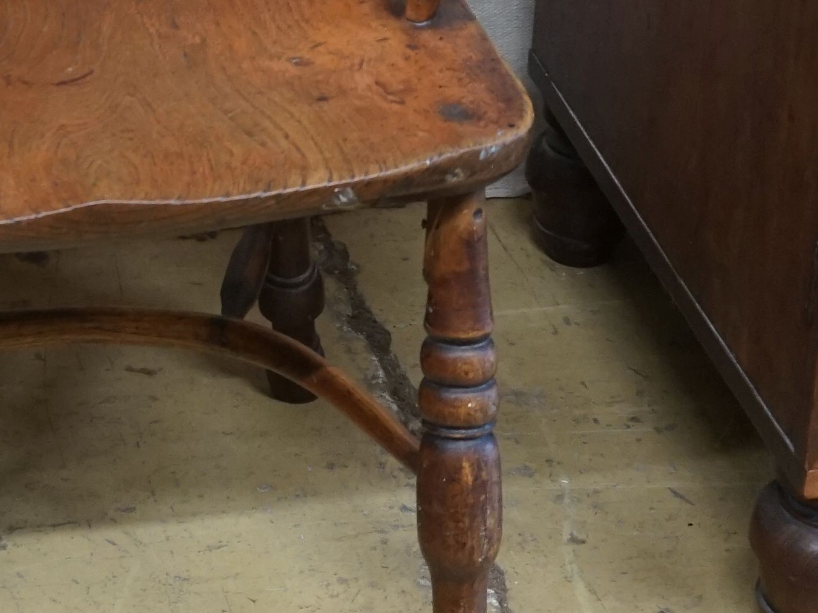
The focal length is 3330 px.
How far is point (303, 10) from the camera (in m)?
1.859
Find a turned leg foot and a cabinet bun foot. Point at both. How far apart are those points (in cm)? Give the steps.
Turned leg foot: at (459, 529), depth ≈ 181.2 cm
Cabinet bun foot: at (569, 205), depth ≈ 235.1 cm
Difference across the image ≈ 19.1 cm
Depth difference = 235.1 - 181.2 = 53.9 cm
Total distance = √(difference across the image² + depth difference²) = √(19.1² + 53.9²) = 57.2 cm
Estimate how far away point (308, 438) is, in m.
2.193
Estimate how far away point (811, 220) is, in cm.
191.6
